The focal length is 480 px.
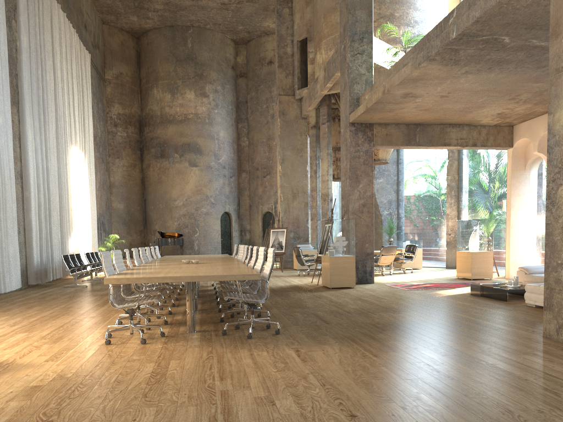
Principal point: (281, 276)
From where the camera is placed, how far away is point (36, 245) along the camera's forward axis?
12641mm

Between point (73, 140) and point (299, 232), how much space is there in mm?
8602

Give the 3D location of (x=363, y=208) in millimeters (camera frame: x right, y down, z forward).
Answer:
(1970, -1636, 11660)

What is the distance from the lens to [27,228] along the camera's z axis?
12.3m

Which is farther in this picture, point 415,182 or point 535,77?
point 415,182

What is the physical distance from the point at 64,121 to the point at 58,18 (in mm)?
3189

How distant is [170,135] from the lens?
23.9 meters

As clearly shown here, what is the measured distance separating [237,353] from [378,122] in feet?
27.9

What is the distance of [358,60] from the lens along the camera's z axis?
11387mm

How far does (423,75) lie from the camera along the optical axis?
816 cm

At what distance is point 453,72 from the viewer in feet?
26.4

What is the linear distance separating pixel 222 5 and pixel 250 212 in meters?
9.96

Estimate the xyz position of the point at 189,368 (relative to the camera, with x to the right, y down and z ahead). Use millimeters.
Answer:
(-809, 814, 4243)

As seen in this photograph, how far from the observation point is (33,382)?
3910 mm

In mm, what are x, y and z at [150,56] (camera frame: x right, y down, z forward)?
(-6511, -10929, 23992)

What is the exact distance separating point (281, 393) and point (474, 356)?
6.74 feet

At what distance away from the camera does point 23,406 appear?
11.0 ft

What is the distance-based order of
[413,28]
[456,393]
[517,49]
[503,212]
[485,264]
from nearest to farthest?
[456,393]
[517,49]
[485,264]
[413,28]
[503,212]

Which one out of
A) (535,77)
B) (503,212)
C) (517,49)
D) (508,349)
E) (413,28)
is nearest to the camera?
(508,349)

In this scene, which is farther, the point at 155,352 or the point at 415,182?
the point at 415,182

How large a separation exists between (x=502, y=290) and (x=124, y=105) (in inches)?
843

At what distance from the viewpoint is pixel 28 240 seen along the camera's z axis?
40.5ft

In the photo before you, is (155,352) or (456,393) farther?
(155,352)
